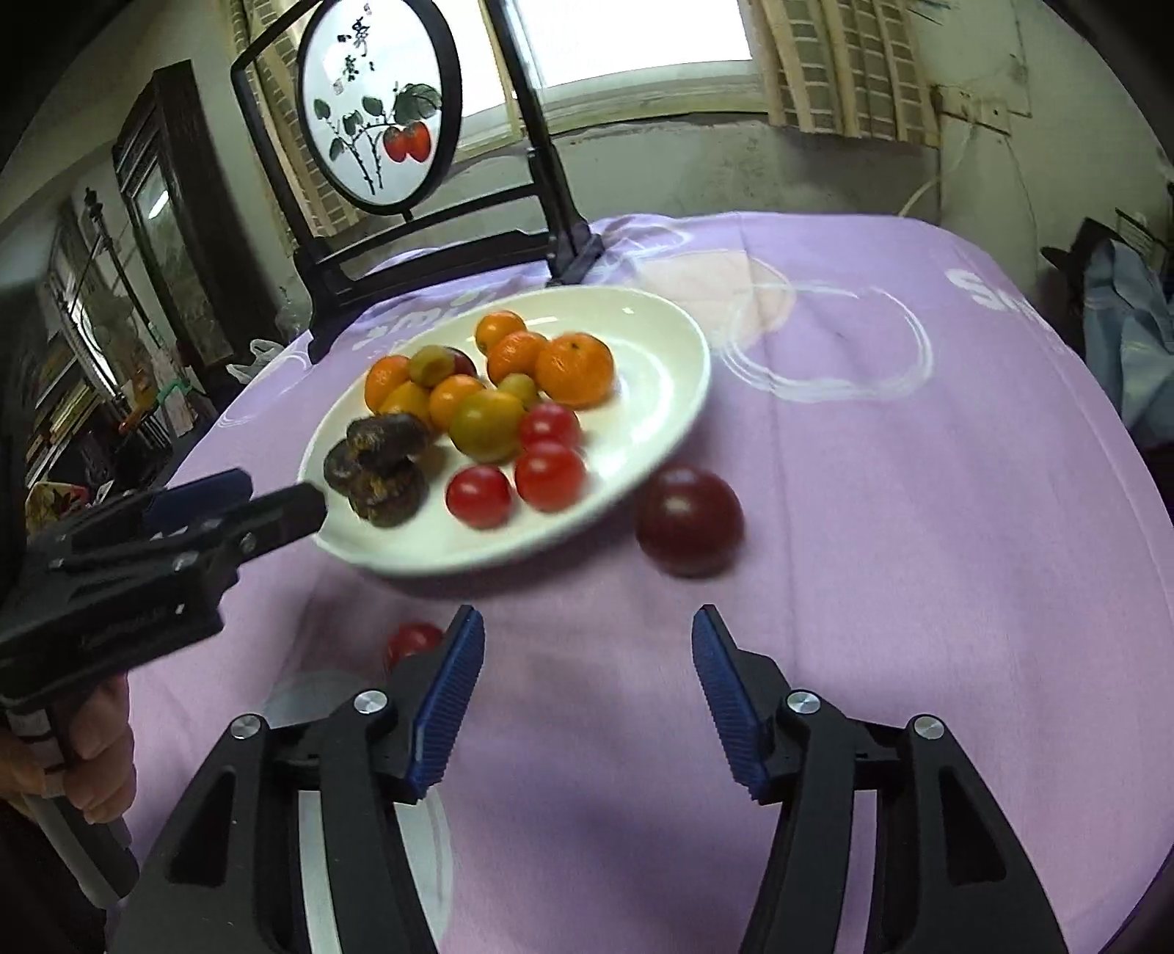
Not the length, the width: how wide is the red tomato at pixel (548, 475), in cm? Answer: 3.1
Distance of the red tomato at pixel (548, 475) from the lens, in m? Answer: 0.192
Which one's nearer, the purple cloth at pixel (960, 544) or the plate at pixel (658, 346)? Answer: purple cloth
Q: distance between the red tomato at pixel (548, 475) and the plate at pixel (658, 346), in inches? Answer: 4.9
